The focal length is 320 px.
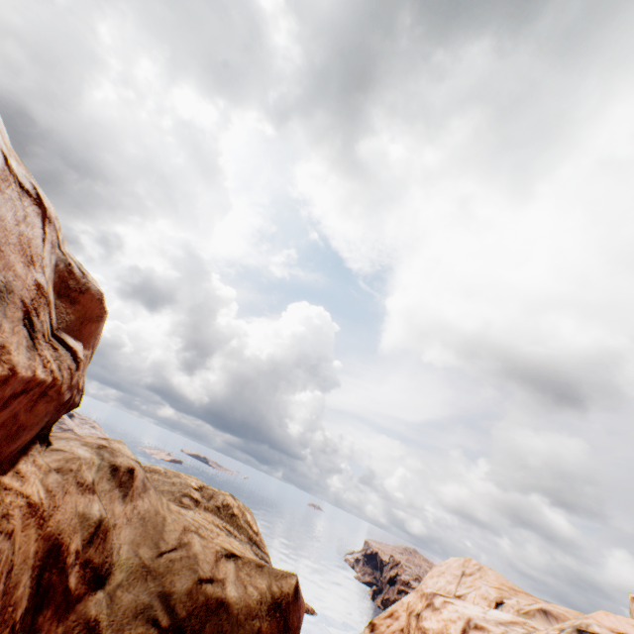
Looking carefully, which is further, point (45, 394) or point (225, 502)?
point (225, 502)

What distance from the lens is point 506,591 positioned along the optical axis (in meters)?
44.4

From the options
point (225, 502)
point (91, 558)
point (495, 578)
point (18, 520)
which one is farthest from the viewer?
point (495, 578)

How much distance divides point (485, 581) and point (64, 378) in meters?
62.9

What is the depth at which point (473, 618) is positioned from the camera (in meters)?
22.5

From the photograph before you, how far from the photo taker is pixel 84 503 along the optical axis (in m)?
5.95

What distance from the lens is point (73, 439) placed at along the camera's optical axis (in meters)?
7.77

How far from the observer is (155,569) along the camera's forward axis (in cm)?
631

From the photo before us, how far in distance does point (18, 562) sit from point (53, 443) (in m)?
3.64

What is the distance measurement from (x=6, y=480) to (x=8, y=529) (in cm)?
76

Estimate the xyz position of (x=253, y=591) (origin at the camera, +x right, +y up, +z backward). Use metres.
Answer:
(-1.36, -5.83, -6.73)

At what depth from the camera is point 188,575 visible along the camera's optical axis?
249 inches

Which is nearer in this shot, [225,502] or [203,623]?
[203,623]

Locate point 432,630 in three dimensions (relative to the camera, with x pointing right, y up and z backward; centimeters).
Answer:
(886, -2408, -2434)

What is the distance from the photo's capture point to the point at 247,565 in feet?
24.1

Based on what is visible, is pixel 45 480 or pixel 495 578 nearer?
pixel 45 480

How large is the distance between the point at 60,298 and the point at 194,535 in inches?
244

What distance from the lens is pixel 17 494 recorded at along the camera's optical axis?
428 cm

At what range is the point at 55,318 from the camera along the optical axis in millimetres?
6105

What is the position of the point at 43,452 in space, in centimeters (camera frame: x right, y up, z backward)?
(-523, -258, -605)

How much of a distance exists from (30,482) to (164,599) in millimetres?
3267

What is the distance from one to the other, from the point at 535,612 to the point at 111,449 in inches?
1953

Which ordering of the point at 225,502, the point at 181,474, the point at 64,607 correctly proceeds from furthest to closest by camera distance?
the point at 181,474, the point at 225,502, the point at 64,607
